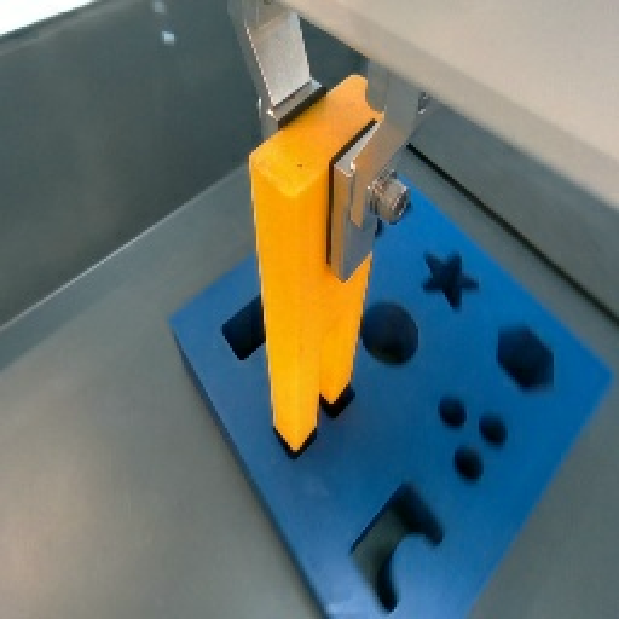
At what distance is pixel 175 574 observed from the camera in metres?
0.248

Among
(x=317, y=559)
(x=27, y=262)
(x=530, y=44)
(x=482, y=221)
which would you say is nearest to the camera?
(x=530, y=44)

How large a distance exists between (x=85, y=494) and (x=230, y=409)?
123mm

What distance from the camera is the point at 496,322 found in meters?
0.281

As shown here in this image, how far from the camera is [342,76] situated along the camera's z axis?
18.72 inches

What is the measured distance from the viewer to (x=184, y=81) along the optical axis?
1.179 feet

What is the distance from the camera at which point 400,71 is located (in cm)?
7.8

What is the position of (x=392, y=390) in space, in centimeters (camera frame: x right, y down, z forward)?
(6.1, 4.1, 25.5)

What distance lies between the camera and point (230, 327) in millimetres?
285

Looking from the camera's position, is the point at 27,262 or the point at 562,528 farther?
the point at 27,262

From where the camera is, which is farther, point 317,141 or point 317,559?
point 317,559

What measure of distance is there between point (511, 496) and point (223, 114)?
36.1 centimetres

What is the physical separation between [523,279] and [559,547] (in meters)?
0.183

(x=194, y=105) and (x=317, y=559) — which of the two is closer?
(x=317, y=559)

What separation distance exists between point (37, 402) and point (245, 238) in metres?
0.208

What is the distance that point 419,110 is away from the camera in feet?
0.311

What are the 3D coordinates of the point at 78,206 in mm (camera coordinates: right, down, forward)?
(-203, -70, 339)

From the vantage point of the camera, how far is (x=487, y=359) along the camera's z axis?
0.267 meters

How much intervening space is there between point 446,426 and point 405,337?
0.224ft

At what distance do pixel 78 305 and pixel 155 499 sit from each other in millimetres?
163

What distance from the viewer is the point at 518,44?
62 millimetres

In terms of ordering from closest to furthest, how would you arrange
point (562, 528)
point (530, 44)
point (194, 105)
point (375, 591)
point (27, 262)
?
point (530, 44)
point (375, 591)
point (562, 528)
point (27, 262)
point (194, 105)

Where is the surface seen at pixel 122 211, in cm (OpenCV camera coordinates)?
(-17.6, -7.2, 36.6)
